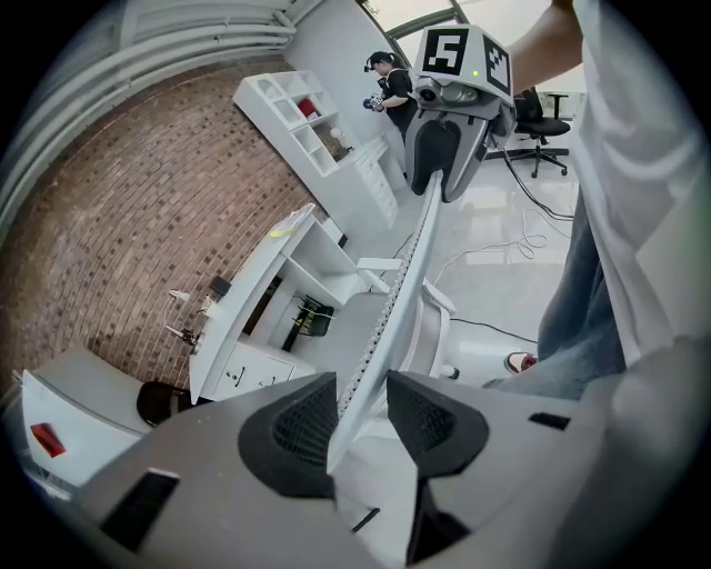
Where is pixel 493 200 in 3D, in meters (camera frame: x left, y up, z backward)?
(-1.184, 0.756, -1.129)

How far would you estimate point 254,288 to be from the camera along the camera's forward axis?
71.9cm

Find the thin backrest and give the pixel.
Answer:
(407,288)

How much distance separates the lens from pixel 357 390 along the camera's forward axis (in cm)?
9.7

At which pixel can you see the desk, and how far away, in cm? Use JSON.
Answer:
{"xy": [261, 277], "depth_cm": 74.3}

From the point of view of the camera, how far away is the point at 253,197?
3.833ft

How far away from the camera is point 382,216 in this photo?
5.083 ft

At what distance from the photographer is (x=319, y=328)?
135.0 cm

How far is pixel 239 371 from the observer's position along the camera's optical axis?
2.192 feet

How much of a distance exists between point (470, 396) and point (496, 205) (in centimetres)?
169.1

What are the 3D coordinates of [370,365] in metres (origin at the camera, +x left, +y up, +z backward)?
(-0.008, -0.051, -0.103)

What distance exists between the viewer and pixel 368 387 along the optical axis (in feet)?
0.32

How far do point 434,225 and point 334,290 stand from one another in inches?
52.06

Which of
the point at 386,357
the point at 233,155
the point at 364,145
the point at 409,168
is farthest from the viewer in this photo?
the point at 364,145

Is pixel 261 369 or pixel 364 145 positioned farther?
pixel 364 145

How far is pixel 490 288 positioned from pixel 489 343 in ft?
1.08

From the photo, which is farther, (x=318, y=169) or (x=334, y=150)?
(x=334, y=150)

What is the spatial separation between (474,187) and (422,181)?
1805mm

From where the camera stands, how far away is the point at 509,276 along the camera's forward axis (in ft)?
2.61
